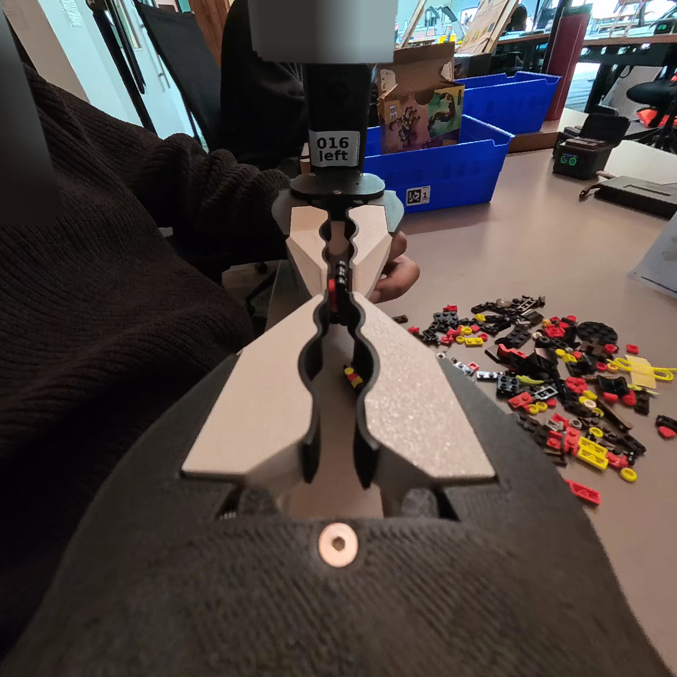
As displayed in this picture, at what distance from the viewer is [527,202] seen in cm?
53.3

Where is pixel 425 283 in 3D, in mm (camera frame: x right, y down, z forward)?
(109, -71, 398)

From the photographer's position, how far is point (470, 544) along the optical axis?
5.2 cm

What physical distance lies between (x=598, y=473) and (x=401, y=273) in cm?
19.0

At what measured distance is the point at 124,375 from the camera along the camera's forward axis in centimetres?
19.7

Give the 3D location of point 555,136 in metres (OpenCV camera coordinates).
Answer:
(0.506, -0.474, 0.721)

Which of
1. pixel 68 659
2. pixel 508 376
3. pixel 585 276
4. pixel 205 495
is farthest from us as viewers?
pixel 585 276

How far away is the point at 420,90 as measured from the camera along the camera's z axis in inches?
21.66

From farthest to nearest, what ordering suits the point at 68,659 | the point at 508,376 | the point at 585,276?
the point at 585,276 → the point at 508,376 → the point at 68,659

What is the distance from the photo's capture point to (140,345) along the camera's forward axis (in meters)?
0.206

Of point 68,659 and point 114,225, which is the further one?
point 114,225

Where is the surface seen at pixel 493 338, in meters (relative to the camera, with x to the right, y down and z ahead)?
(0.155, -0.002, 0.321)

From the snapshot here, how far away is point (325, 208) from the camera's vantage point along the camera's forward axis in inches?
9.06

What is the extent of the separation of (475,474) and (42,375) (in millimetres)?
227

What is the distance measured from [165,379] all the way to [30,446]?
0.236 ft

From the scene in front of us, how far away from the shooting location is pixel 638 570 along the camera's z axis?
0.184 metres

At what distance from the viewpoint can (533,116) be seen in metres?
0.714

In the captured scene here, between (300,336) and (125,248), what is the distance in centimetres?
28.0

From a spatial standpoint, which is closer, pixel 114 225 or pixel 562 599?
pixel 562 599

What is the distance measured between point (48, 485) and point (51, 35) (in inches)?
173.50

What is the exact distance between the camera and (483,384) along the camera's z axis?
0.284 m

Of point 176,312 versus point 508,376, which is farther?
point 508,376

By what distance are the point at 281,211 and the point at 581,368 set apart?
280 millimetres
